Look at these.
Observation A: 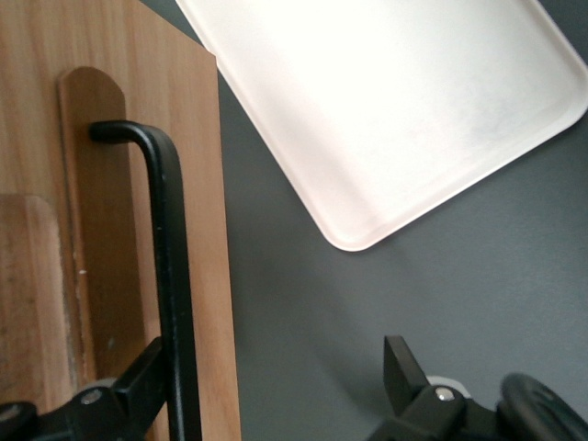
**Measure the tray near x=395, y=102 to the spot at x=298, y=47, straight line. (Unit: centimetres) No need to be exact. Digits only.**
12

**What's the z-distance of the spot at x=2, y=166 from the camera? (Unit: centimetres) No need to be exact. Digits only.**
11

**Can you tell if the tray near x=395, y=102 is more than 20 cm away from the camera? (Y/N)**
Y.

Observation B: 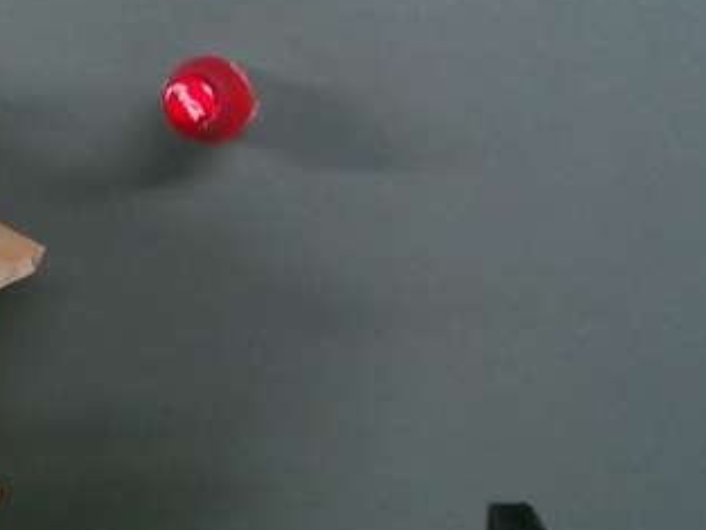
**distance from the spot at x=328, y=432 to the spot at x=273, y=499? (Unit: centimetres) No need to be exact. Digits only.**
7

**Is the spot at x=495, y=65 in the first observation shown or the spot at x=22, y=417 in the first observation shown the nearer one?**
spot at x=22, y=417 in the first observation shown

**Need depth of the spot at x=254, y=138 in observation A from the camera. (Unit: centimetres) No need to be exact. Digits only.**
40

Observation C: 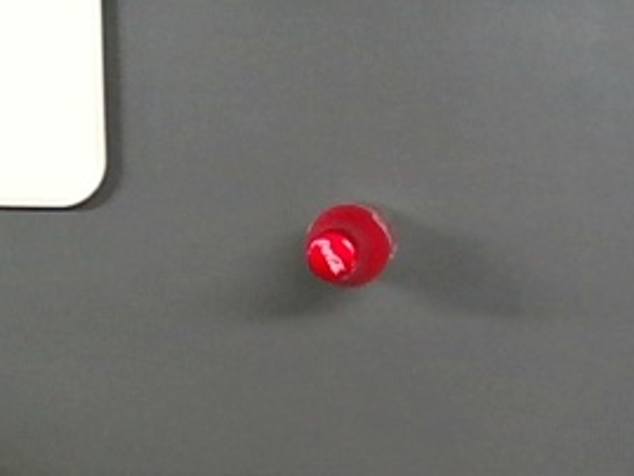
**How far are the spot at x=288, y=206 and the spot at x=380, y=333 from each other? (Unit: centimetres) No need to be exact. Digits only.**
12

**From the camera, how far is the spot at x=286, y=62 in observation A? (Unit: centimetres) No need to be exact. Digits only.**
38

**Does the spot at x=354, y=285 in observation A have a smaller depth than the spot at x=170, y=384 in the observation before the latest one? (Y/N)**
Y.

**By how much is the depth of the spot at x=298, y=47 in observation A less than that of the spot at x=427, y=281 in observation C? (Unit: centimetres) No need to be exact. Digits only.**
30

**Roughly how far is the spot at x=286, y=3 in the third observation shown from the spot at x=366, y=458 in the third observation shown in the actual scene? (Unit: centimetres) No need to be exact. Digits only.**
34

